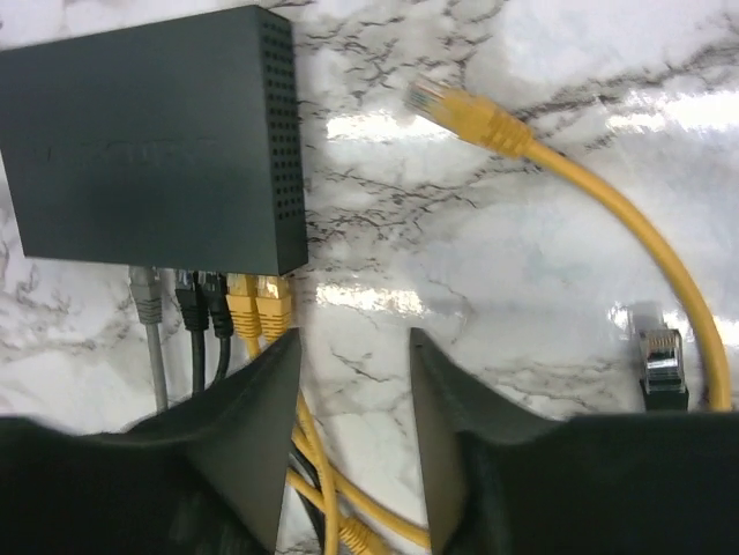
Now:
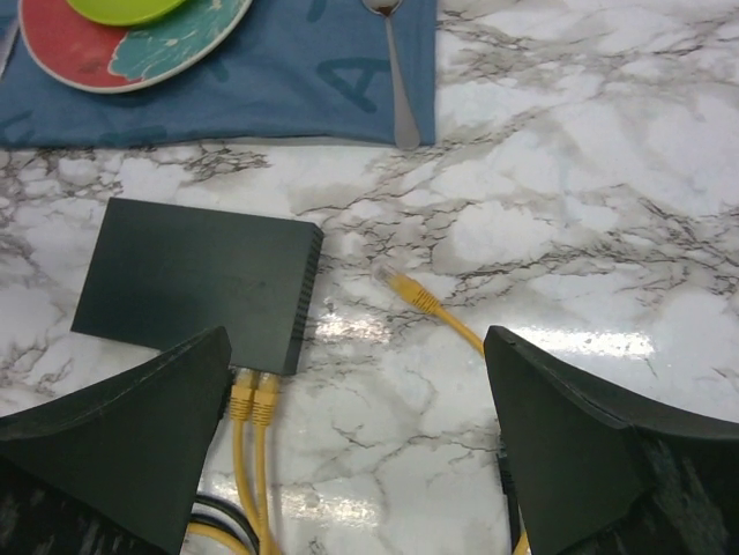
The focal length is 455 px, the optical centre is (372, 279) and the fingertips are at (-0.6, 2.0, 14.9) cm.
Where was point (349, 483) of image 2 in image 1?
[363, 422]
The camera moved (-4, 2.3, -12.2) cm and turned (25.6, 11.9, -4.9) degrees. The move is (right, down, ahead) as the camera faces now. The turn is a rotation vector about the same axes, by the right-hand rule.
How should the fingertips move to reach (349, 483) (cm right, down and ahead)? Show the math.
Same point in image 1: (363, 422)
Lens distortion: small
With the camera's turn undone = (363, 422) rotated by (-25.6, -11.9, 4.9) degrees = (219, 709)
Shift in y = 709 - 483 = 226 px
Pixels from centre = 709 - 279 = 430 px
Depth = (focal length * move down - pixels from centre * move ahead) / shift = (455 * 2.3 - 430 * (-12.2)) / 226 = (1046.5 - (-5246)) / 226 = 6292.5 / 226 = 27.8 cm
Right of the camera = (x - centre x) * depth / focal length = (349 - 372) * 27.8 / 455 = -1.4 cm
Down from the camera = (y - centre y) * depth / focal length = (483 - 279) * 27.8 / 455 = 12.5 cm
From the fingertips = (right, down, depth) - fingertips = (-1.4, 12.5, 27.8) - (-0.6, 2.0, 14.9) = (-0.8, 10.5, 12.9) cm
Between the fingers? no
